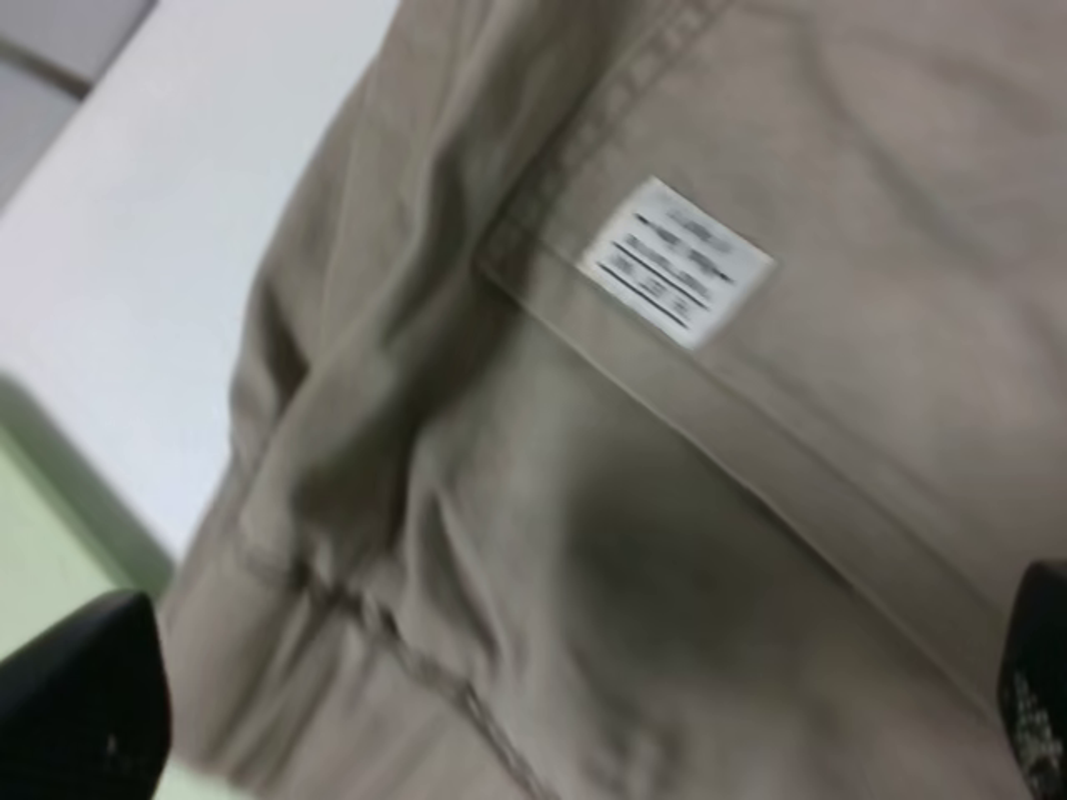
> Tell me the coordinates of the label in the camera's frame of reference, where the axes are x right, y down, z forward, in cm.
(3.2, -2.9, 21.8)
